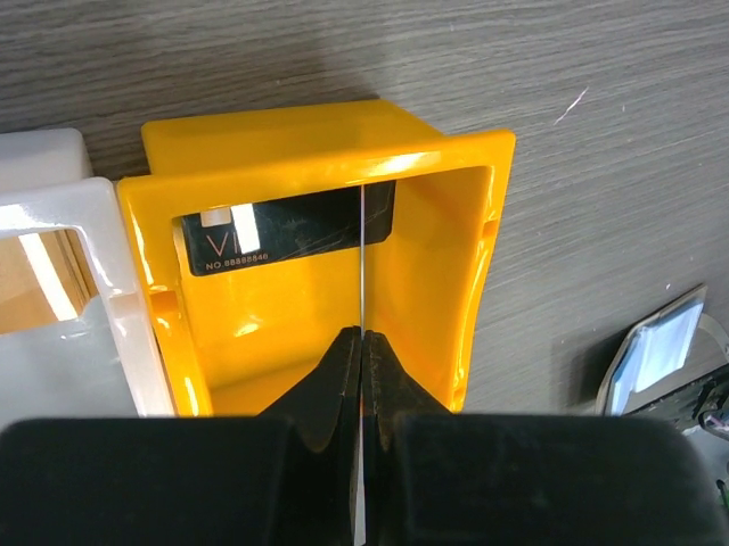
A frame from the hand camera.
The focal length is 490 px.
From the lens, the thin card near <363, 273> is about 0.26 meters away.
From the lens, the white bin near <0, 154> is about 0.15 meters away.
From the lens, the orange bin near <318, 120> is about 0.19 meters away.
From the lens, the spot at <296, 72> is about 0.20 meters away.
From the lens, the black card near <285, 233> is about 0.20 meters away.
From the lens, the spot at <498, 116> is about 0.25 meters away.
